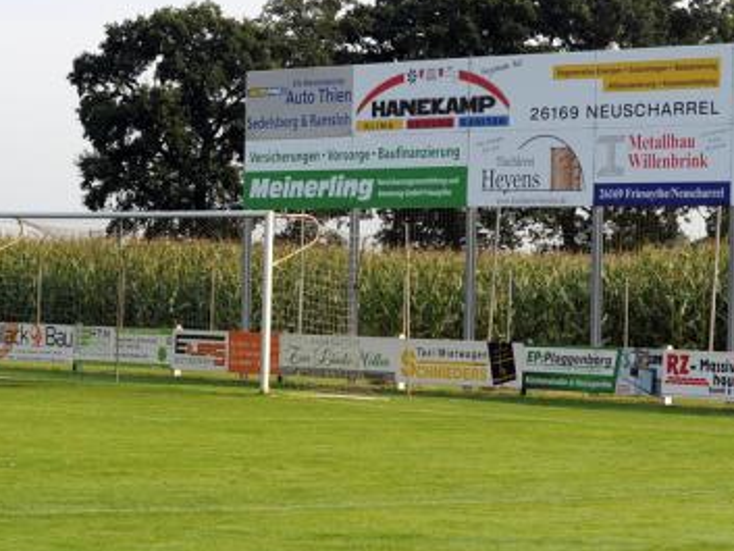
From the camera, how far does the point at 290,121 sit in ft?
159

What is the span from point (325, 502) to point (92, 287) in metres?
44.0

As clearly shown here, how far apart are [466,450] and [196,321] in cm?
3453

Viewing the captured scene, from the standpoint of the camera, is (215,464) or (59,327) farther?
(59,327)

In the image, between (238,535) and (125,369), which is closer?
(238,535)

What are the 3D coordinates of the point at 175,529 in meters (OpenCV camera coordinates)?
(-1.47, 1.95, 16.45)

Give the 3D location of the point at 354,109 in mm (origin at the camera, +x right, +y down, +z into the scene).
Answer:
(-276, -3683, 47298)

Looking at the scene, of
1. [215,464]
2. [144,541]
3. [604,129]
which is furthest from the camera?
[604,129]

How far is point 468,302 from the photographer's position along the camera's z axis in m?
45.6

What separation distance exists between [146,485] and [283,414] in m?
14.4

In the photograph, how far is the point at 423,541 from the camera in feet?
52.2

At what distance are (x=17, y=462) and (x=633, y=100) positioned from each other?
74.7ft

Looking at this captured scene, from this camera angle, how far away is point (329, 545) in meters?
15.5

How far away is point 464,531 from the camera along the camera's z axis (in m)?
16.7

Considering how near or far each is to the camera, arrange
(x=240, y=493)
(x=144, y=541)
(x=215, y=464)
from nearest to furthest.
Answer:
(x=144, y=541) → (x=240, y=493) → (x=215, y=464)

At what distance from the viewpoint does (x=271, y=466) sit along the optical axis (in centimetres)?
2316

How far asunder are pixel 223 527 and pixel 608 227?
55244 millimetres

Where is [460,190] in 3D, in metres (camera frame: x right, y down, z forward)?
(1.98, -1.81, 45.35)

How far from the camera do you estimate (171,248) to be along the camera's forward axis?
62555 millimetres

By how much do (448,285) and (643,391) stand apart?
14.5 m

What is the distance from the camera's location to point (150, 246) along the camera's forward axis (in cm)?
6336

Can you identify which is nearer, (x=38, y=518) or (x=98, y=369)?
(x=38, y=518)

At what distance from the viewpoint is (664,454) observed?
26830mm
